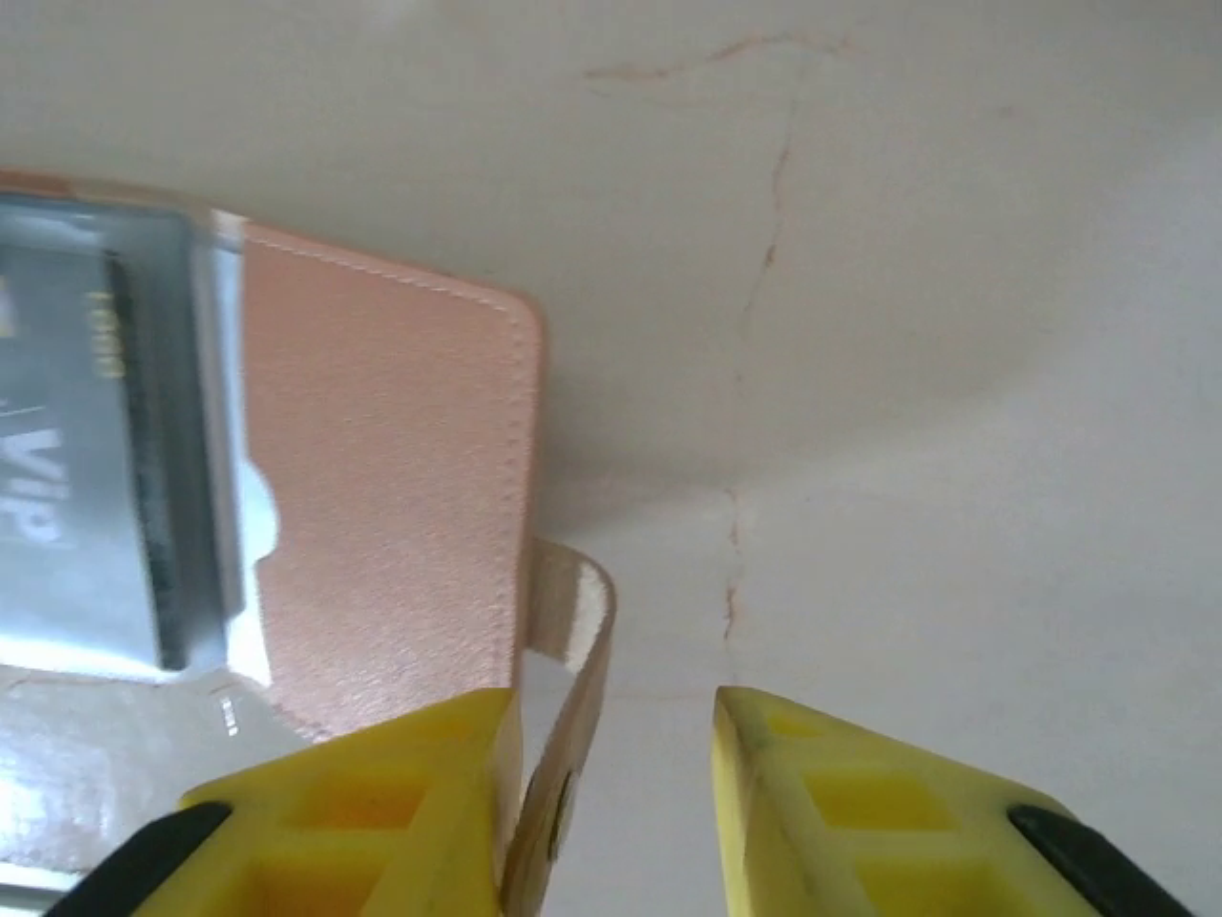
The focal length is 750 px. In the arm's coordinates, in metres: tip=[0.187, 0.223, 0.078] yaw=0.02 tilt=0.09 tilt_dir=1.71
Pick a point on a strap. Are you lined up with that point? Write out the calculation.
Strap: at (569, 610)
Spot straight below the gripper: (620, 502)
Gap right in the picture ≈ -0.009 m
Gap up in the picture ≈ -0.011 m
Picture right, in the arm's axes = (cos(yaw), sin(yaw)) = (cos(0.02), sin(0.02)) = (1.000, 0.020)
Picture up, in the arm's axes = (-sin(yaw), cos(yaw)) = (-0.020, 1.000)
Move = gap right × picture right + gap up × picture up = -0.009 × (1.000, 0.020) + (-0.011) × (-0.020, 1.000) = (-0.009, -0.011) m
Goal = tip + move = (0.187, 0.223) + (-0.009, -0.011) = (0.178, 0.212) m
Length of the move = √((-0.009)² + (-0.011)²) = 0.014 m
Lined up (within 0.02 m)? 0.014 < 0.02, so yes
